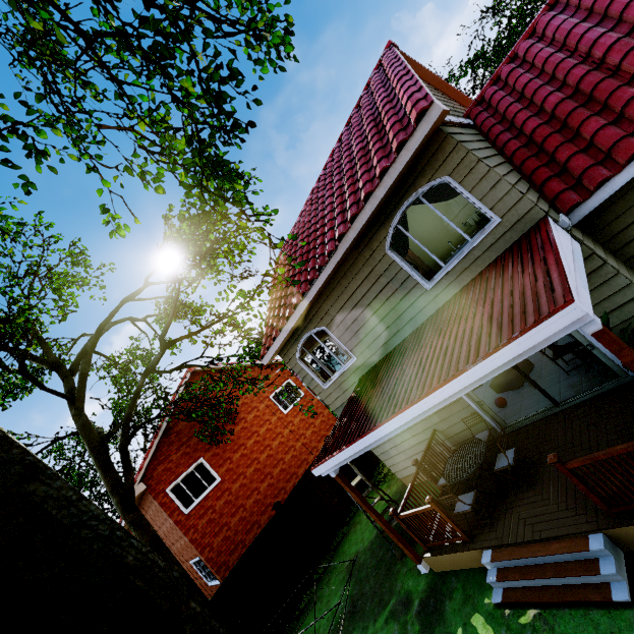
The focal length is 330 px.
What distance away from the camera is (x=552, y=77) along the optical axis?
6922 mm

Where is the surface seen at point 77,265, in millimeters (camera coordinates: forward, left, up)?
(14718, 10777, 2328)

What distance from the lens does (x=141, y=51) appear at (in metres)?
2.67

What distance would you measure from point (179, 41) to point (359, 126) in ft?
23.9

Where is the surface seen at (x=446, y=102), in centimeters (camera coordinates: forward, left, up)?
(928, -366, 606)

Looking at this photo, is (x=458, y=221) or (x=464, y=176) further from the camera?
(x=458, y=221)

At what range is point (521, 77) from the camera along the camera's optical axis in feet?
24.7

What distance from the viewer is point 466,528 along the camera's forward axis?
20.7 feet

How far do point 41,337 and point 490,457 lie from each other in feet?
54.4

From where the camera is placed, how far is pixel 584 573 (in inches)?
167

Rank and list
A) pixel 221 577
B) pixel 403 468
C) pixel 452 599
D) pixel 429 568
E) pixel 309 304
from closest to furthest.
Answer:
1. pixel 452 599
2. pixel 429 568
3. pixel 309 304
4. pixel 403 468
5. pixel 221 577

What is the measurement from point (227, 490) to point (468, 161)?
16.1 m

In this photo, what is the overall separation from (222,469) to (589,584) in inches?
577

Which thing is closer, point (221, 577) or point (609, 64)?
point (609, 64)

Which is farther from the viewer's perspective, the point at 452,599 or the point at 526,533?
the point at 452,599

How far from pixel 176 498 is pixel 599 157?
17.8 meters

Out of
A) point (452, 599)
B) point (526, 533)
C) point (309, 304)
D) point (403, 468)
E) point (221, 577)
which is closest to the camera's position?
point (526, 533)

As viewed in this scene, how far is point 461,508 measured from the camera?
6.03m

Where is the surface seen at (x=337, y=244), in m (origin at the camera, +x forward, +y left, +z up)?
(7.63, -0.48, 1.68)

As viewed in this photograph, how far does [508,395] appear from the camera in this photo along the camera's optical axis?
910cm

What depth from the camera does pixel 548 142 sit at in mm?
6564

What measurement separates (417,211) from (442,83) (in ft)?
14.3

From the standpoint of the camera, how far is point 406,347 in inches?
296
